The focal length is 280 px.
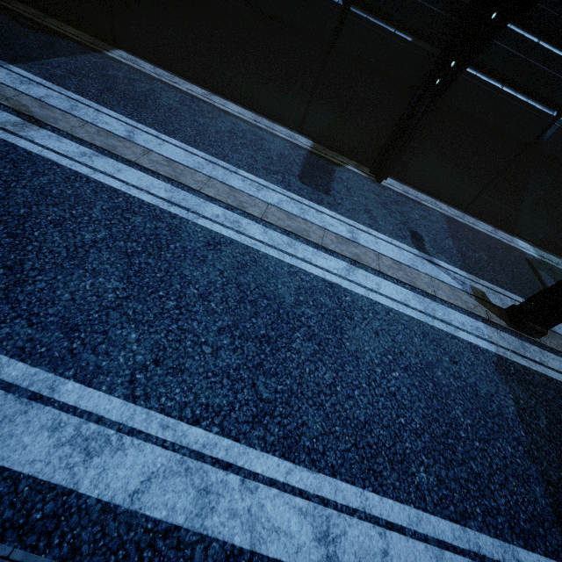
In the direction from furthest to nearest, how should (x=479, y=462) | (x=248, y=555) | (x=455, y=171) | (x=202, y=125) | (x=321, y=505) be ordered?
1. (x=455, y=171)
2. (x=202, y=125)
3. (x=479, y=462)
4. (x=321, y=505)
5. (x=248, y=555)

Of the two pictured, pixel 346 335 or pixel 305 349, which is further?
pixel 346 335

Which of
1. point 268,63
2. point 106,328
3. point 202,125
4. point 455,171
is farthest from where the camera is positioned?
point 455,171

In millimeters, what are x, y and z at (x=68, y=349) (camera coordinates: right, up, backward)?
(-2134, -691, -2816)

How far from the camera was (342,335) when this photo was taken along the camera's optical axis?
4.14 metres

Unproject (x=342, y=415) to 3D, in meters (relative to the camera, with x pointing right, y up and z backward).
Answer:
(0.74, -1.61, -3.35)

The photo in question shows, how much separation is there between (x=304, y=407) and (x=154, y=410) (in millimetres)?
1605

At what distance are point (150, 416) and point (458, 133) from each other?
32.2ft

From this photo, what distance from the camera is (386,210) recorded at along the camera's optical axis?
7406 mm

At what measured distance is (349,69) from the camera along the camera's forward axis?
296 inches

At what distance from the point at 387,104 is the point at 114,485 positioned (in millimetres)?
9645

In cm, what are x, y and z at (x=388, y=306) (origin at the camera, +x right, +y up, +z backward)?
(189, -44, -493)

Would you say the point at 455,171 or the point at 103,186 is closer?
the point at 103,186

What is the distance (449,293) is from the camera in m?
5.80

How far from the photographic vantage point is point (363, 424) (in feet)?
11.0

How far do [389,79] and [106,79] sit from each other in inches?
282

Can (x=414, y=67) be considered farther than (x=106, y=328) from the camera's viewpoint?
Yes

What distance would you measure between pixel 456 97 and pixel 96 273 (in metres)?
9.05

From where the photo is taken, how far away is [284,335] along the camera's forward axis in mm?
3797

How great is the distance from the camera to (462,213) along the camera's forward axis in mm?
9164

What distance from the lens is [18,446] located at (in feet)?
7.40

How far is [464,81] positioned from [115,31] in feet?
31.7

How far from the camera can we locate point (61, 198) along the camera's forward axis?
401cm
